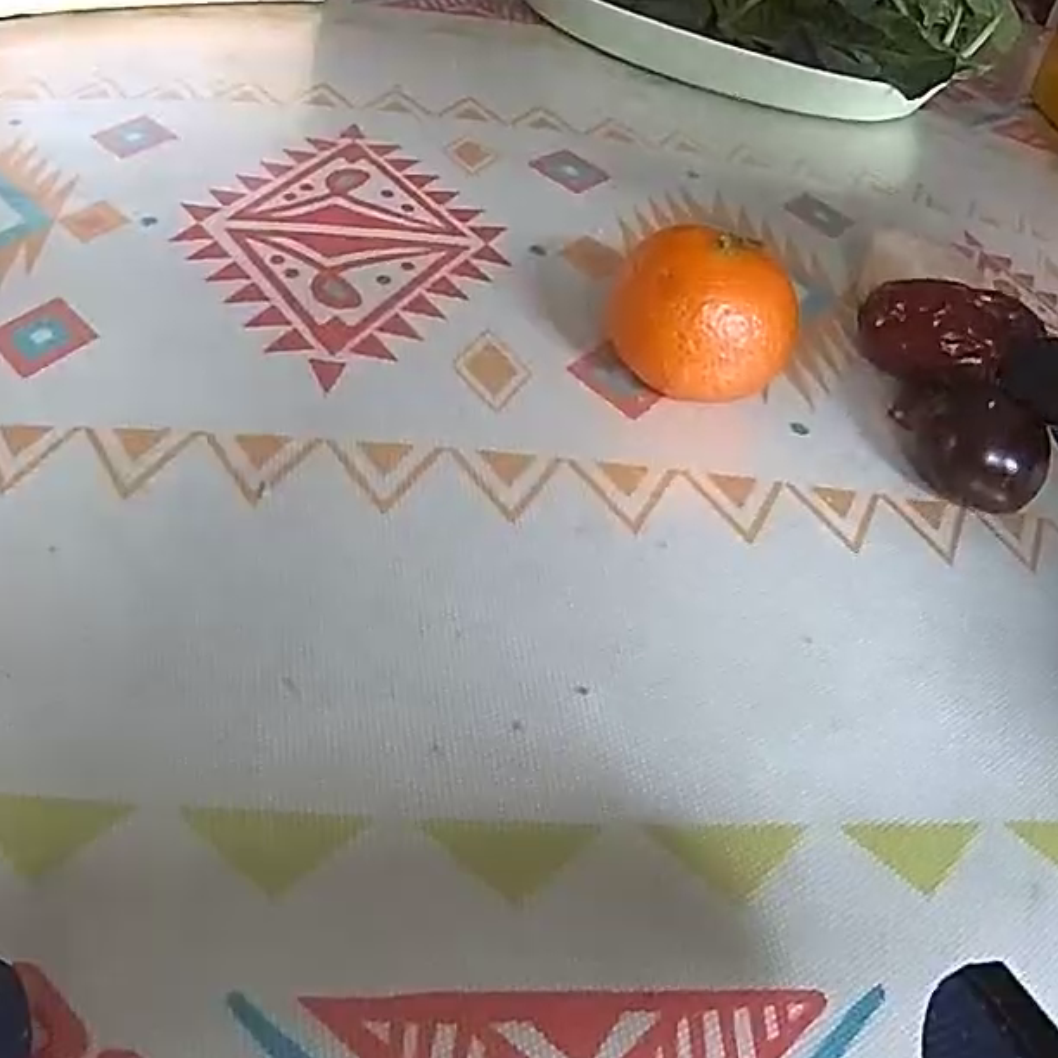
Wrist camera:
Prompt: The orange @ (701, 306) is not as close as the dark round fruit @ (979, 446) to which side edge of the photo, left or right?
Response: right

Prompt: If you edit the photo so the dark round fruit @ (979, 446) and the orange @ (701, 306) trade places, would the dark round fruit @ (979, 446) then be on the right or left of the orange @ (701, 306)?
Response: left

